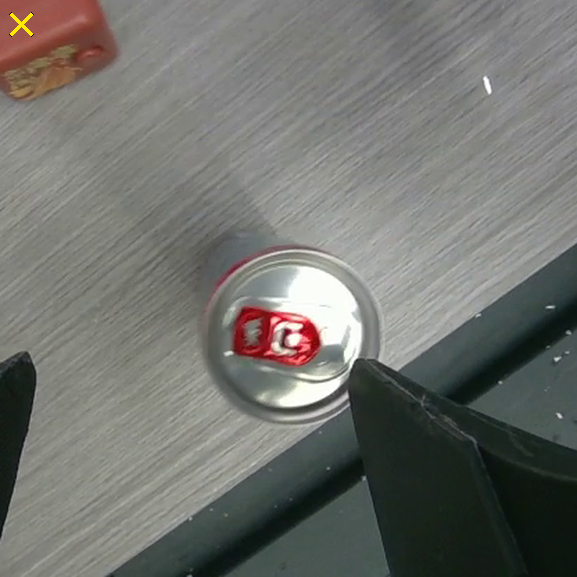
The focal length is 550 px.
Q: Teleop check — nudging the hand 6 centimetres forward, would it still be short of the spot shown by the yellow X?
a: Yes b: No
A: a
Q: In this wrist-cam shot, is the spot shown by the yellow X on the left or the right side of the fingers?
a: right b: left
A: b
